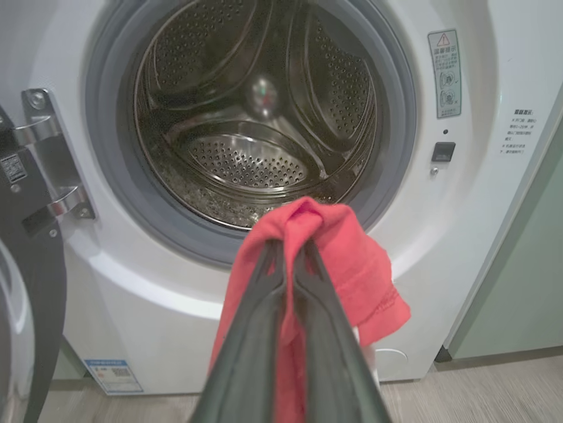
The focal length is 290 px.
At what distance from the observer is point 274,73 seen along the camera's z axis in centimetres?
60.5

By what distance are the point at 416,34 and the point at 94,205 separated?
1.235 ft

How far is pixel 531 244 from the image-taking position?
0.37m

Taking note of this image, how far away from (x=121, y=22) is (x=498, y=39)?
1.052ft

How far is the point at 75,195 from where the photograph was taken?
32.0 cm

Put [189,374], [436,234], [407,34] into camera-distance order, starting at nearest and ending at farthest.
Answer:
[407,34] → [436,234] → [189,374]

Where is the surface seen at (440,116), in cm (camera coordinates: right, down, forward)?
(16.3, -9.8, 28.6)

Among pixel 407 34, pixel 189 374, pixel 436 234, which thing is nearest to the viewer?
pixel 407 34

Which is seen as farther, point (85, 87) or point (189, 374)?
point (189, 374)

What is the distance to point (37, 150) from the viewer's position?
0.28 meters

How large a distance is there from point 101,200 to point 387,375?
21.79 inches

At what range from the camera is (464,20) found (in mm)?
235

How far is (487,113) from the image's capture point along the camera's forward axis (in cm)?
27.3

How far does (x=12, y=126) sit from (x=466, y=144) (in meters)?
0.43

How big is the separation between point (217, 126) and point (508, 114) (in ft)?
1.86

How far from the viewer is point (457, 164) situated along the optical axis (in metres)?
0.32

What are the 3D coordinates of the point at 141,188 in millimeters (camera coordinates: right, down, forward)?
(-161, -27, 340)

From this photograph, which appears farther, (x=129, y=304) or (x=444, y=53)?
(x=129, y=304)

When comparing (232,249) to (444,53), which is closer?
(444,53)

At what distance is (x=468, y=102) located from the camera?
0.914ft

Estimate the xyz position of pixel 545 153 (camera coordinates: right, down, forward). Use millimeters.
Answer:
(303, -66, 307)

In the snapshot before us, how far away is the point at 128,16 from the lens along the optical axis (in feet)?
0.77

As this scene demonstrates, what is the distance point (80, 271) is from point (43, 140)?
0.17 metres
